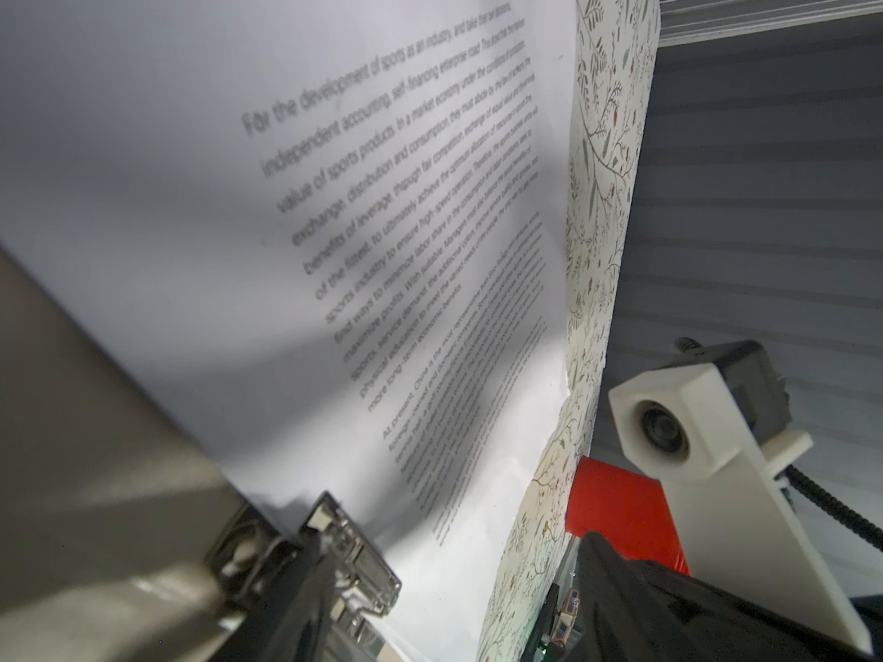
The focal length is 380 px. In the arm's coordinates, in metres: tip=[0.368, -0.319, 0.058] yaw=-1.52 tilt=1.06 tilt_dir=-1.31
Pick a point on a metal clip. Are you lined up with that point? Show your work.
Metal clip: pixel (360, 561)
Going straight down, the gripper lands at: (347, 506)
Gap right in the picture ≈ 0.003 m
Gap up in the picture ≈ -0.020 m
Picture right, in the arm's axes = (cos(yaw), sin(yaw)) = (cos(-1.52), sin(-1.52)) = (0.051, -0.999)
Picture up, in the arm's axes = (-sin(yaw), cos(yaw)) = (0.999, 0.051)
Move = gap right × picture right + gap up × picture up = 0.003 × (0.051, -0.999) + (-0.020) × (0.999, 0.051) = (-0.020, -0.004) m
New position = tip + move = (0.368, -0.319) + (-0.020, -0.004) = (0.348, -0.323) m
Length of the move = √((-0.020)² + (-0.004)²) = 0.02040 m
Lined up (within 0.02 m)? 0.02040 ≥ 0.02, so no
